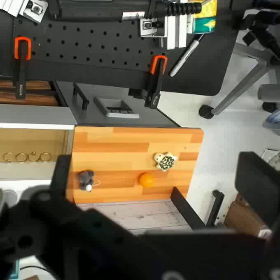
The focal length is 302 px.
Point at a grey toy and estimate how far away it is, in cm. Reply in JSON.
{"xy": [85, 180], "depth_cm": 85.7}
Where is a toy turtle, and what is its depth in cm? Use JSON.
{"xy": [165, 161], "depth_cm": 91.7}
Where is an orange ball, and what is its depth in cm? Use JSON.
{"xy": [147, 180], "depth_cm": 91.8}
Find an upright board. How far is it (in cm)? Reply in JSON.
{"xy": [130, 214], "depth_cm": 93.1}
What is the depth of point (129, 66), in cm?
61.7
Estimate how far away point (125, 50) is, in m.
0.603
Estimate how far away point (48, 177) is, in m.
0.902
